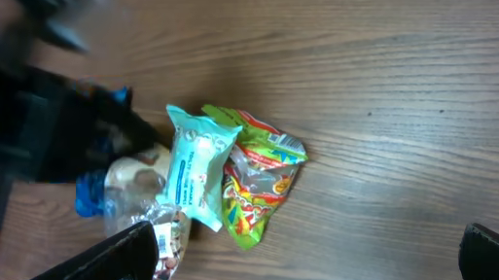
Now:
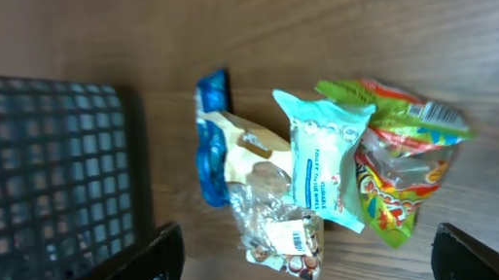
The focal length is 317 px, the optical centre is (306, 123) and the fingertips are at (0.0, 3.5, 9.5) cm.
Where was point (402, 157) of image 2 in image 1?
[258, 170]
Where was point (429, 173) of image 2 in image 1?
[275, 184]
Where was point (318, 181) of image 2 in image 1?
[188, 178]
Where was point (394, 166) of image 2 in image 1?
[251, 175]
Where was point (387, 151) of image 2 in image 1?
[248, 165]
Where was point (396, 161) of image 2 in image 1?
[253, 172]
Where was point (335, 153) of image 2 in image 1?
[206, 156]
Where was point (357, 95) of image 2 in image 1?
[233, 121]
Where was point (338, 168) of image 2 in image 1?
[206, 169]
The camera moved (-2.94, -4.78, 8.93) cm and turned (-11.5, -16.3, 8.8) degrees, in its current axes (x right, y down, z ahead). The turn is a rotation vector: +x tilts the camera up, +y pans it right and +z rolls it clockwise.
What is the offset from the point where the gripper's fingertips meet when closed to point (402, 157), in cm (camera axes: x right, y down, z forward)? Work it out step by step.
Match in image 1: (258, 170)
Lens distortion: small
Without the rotation = (258, 170) rotated by (11.5, 16.3, -8.8) degrees = (352, 106)
Parallax in y = 106 − 157 = -51 px
Pixels from centre = 106 − 123 = -17 px
Depth = (focal length × move down − pixels from centre × move ahead) ÷ parallax = (317 × (-4.78) − (-17) × 8.93) ÷ (-51) = (-1515.26 − (-151.81)) ÷ (-51) = -1363.45 ÷ (-51) = 26.7 cm
Right of the camera = (x − centre x) × depth ÷ focal length = (402 − 306) × 26.7 ÷ 317 = 8.1 cm
Down from the camera = (y − centre y) × depth ÷ focal length = (157 − 123) × 26.7 ÷ 317 = 2.9 cm
Offset = (right, down, depth) − fingertips = (8.1, 2.9, 26.7) − (0.0, 3.5, 9.5) = (8.1, -0.6, 17.2) cm
Would closing now pinch that exact spot? no
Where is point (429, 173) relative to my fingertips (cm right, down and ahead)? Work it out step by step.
Match in image 1: (275, 184)
Lens distortion: small
Without the rotation = (275, 184) rotated by (11.5, 16.3, -8.8) degrees = (371, 117)
Parallax in x = 371 − 429 = -58 px
Pixels from centre = 371 − 306 = 65 px
Depth = (focal length × move right − pixels from centre × move ahead) ÷ parallax = (317 × (-2.94) − 65 × 8.93) ÷ (-58) = (-931.98 − 580.45) ÷ (-58) = -1512.43 ÷ (-58) = 26.1 cm
Right of the camera = (x − centre x) × depth ÷ focal length = (429 − 306) × 26.1 ÷ 317 = 10.1 cm
Down from the camera = (y − centre y) × depth ÷ focal length = (173 − 123) × 26.1 ÷ 317 = 4.1 cm
Offset = (right, down, depth) − fingertips = (10.1, 4.1, 26.1) − (0.0, 3.5, 9.5) = (10.1, 0.6, 16.6) cm
Would closing now pinch that exact spot? no
